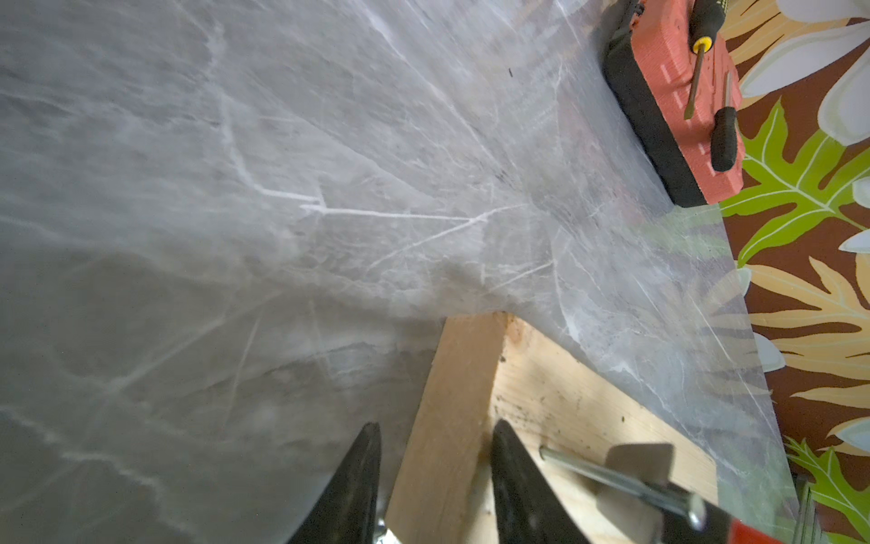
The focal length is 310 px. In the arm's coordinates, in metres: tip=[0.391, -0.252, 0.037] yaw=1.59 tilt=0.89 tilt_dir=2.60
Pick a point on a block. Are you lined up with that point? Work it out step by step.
Block: pixel (451, 424)
Where the gripper would land, going straight down: (389, 422)
Error right in the picture ≈ 0.012 m
Error up in the picture ≈ 0.003 m
Picture right, in the arm's axes = (cos(yaw), sin(yaw)) = (cos(1.59), sin(1.59)) = (-0.019, 1.000)
Picture up, in the arm's axes = (-sin(yaw), cos(yaw)) = (-1.000, -0.019)
Move = error right × picture right + error up × picture up = 0.012 × (-0.019, 1.000) + 0.003 × (-1.000, -0.019) = (-0.003, 0.012) m
New position = tip + move = (0.391, -0.252) + (-0.003, 0.012) = (0.388, -0.240) m
Distance to move = √((-0.003)² + 0.012²) = 0.012 m
Lined up (within 0.02 m)? 0.012 < 0.02, so yes
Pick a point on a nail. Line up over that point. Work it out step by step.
Nail: pixel (588, 473)
Where the gripper would land, going straight down: (389, 422)
Error right in the picture ≈ 0.052 m
Error up in the picture ≈ -0.013 m
Picture right, in the arm's axes = (cos(yaw), sin(yaw)) = (cos(1.59), sin(1.59)) = (-0.019, 1.000)
Picture up, in the arm's axes = (-sin(yaw), cos(yaw)) = (-1.000, -0.019)
Move = error right × picture right + error up × picture up = 0.052 × (-0.019, 1.000) + (-0.013) × (-1.000, -0.019) = (0.012, 0.052) m
New position = tip + move = (0.391, -0.252) + (0.012, 0.052) = (0.403, -0.200) m
Distance to move = √(0.012² + 0.052²) = 0.053 m
Lined up before moving (within 0.02 m)? 0.053 ≥ 0.02, so no
